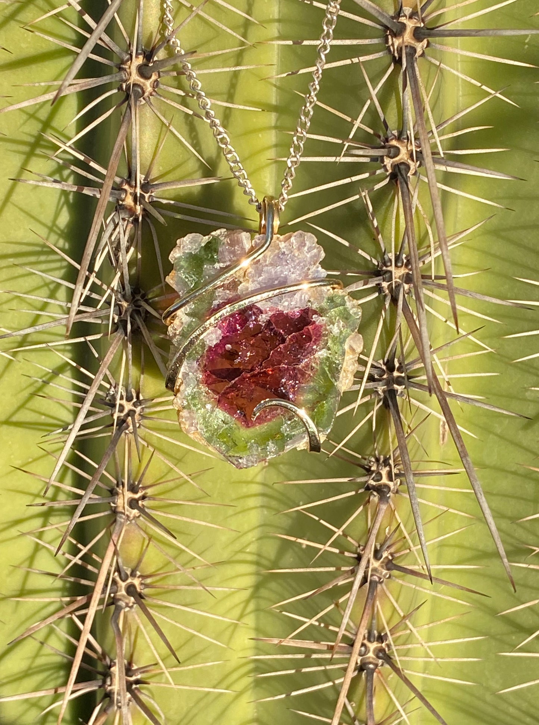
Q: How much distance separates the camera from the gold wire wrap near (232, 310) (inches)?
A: It's about 5.3 inches away.
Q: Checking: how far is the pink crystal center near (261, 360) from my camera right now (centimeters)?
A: It's about 13.9 centimeters away.
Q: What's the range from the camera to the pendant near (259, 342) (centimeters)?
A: Around 13.9 centimeters.
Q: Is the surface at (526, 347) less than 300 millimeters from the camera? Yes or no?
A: yes
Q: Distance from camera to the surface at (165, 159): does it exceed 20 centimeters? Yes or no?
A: no
